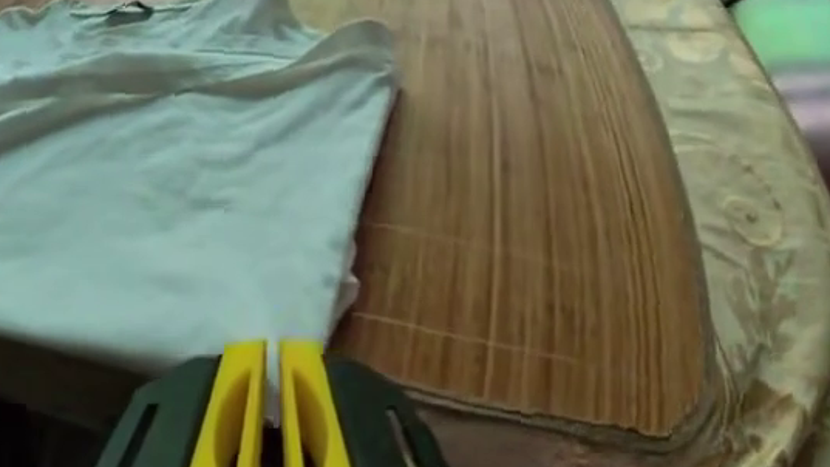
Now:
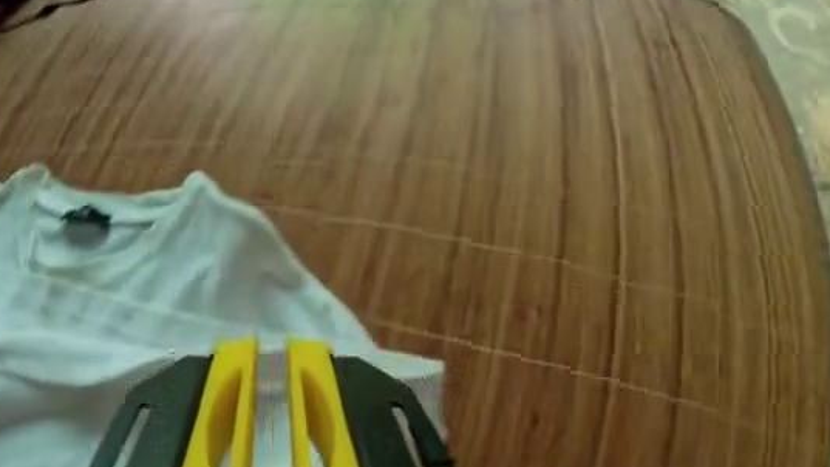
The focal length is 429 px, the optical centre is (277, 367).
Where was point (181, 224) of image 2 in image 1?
[215, 4]
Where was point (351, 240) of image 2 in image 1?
[330, 14]
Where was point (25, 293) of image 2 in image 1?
[73, 52]
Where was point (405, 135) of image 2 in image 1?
out of view
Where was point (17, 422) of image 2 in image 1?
[65, 117]
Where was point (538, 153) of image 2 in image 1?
out of view
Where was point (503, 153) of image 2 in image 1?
out of view
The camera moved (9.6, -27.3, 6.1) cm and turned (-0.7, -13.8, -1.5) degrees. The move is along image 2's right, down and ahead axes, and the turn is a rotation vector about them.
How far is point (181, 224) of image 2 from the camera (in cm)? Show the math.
Same point in image 1: (215, 4)
Lens distortion: too large to triangulate
Depth by eye ~ 28.2 cm
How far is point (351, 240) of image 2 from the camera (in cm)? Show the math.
Same point in image 1: (330, 14)
Lens distortion: too large to triangulate
Depth by eye ~ 25.4 cm
